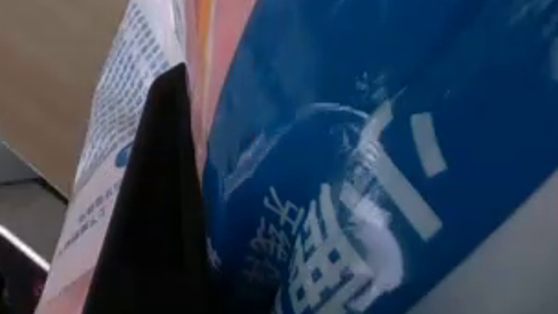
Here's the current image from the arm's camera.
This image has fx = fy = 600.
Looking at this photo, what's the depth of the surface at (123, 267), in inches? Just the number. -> 3.0
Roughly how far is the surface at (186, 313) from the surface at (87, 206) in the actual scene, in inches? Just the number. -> 2.1
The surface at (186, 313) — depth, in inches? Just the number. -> 2.9
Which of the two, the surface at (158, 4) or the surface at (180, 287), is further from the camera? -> surface at (158, 4)
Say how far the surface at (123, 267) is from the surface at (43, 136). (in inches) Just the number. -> 13.2
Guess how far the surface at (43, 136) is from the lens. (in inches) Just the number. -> 15.1
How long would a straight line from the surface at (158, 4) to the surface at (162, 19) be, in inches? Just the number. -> 0.2
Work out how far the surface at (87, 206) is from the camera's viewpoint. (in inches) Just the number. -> 4.6
